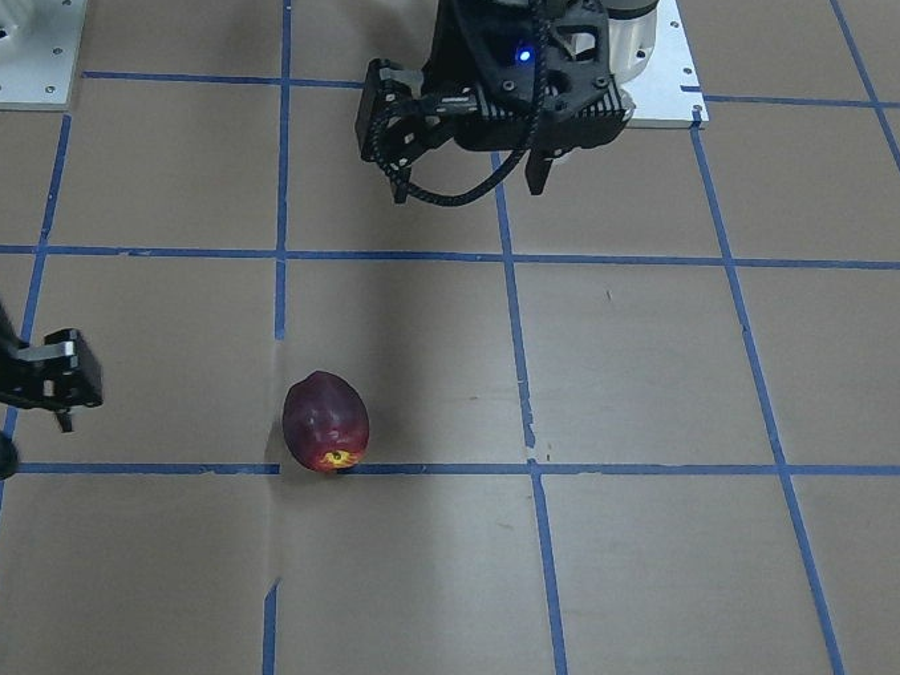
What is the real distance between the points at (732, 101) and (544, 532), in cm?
59.7
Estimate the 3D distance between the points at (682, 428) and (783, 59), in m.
0.550
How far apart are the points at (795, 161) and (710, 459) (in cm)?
41.4
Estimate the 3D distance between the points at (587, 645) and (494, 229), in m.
0.435
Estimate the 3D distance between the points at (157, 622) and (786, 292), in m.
0.716
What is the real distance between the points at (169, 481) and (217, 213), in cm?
30.7
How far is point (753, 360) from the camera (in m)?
0.938
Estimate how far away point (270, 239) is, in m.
0.983
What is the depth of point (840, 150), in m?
1.086
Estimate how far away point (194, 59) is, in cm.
110.2
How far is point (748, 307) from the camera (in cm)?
96.4
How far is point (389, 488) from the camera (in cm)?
84.7
